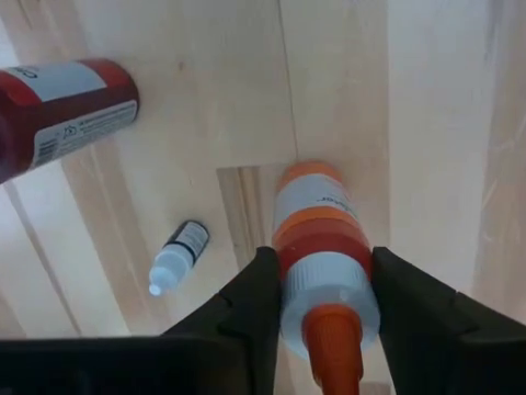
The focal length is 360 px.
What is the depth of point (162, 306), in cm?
23.4
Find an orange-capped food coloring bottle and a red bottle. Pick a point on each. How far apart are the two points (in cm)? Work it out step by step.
Orange-capped food coloring bottle: at (319, 241), depth ~ 10.2 cm
Red bottle: at (22, 114), depth ~ 11.3 cm
Gap across the image ~ 10.2 cm
Depth gap = 11.3 - 10.2 = 1.1 cm
Distance = sqrt(gap across the image**2 + depth gap**2) = sqrt(10.2**2 + 1.1**2) = 10.3 cm
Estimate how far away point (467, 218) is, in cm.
17.9
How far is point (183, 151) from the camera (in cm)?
18.4
